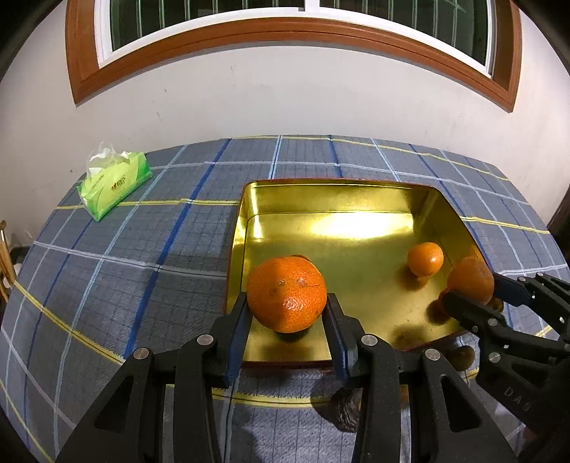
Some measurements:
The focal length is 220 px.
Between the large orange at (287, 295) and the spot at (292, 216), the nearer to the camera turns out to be the large orange at (287, 295).
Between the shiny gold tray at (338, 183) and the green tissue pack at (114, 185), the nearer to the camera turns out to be the shiny gold tray.
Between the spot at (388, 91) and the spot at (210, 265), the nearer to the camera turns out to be the spot at (210, 265).
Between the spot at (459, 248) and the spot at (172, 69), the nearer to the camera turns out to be the spot at (459, 248).
